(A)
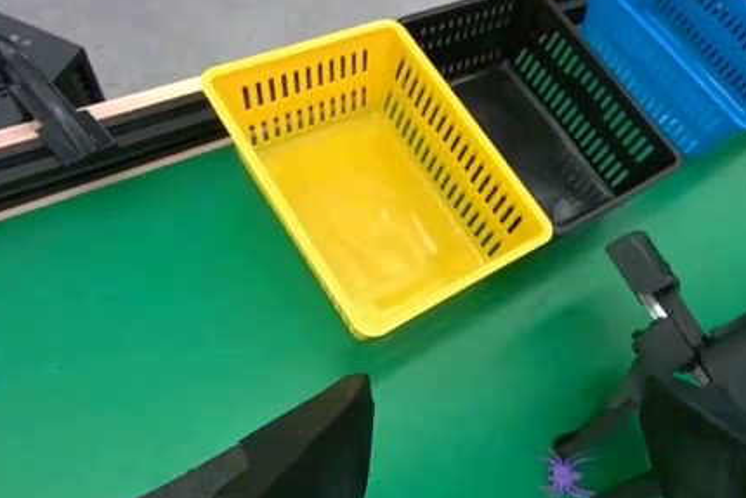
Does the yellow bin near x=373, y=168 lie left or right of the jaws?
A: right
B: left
B
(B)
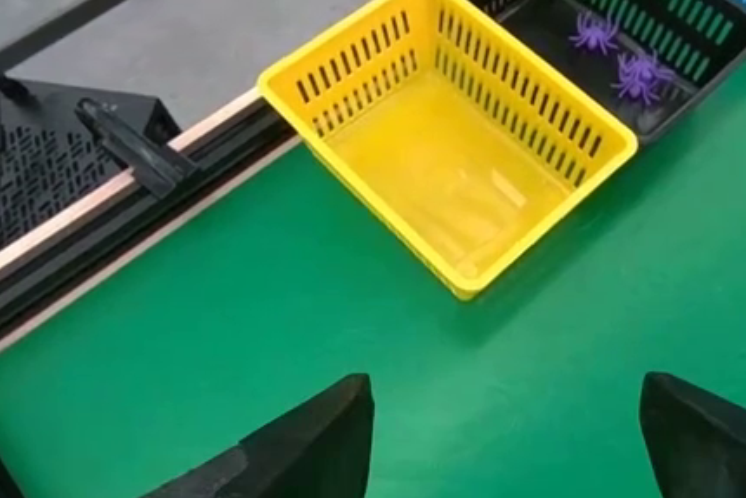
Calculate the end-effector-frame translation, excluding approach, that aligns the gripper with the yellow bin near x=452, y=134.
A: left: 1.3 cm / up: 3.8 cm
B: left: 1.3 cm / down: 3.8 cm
A
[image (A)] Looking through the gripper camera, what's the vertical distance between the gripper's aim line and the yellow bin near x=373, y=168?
up: 1.9 cm
